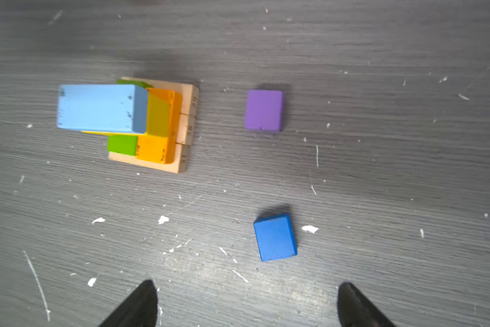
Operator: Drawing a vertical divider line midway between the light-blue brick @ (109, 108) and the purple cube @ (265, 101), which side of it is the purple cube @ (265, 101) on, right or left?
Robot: right
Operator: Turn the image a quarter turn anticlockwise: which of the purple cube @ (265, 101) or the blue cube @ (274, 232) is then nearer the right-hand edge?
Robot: the blue cube
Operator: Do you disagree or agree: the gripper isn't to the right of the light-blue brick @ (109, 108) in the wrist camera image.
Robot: disagree
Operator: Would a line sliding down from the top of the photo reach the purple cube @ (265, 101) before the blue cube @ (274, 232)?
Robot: yes
